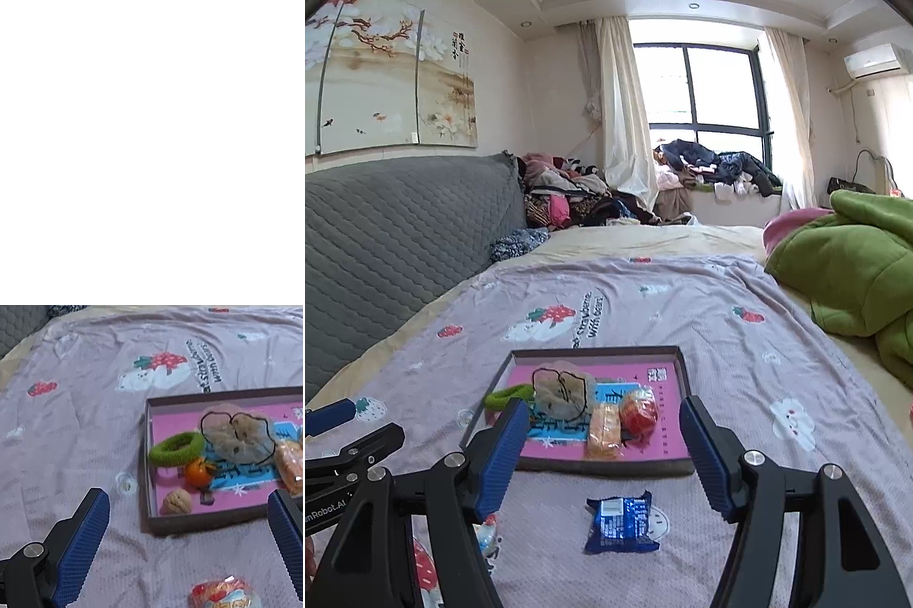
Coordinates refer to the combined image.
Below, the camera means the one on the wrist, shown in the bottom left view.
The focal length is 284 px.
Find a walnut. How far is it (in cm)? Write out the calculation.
Pixel: (176, 501)
Endpoints: (162, 501), (191, 500)
Span in the image = √((191 − 162)² + (501 − 500)²) = 29 px
Actual span ≈ 3.2 cm
Depth = focal length × actual span ÷ span in the image = 284 × 3.2 ÷ 29 = 31.3 cm
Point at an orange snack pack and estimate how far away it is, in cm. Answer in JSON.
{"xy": [295, 467], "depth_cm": 32.9}
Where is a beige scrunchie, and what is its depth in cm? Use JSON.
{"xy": [237, 435], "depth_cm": 38.6}
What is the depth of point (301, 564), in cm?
7.7
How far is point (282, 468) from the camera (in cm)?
34.3
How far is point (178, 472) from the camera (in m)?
0.365
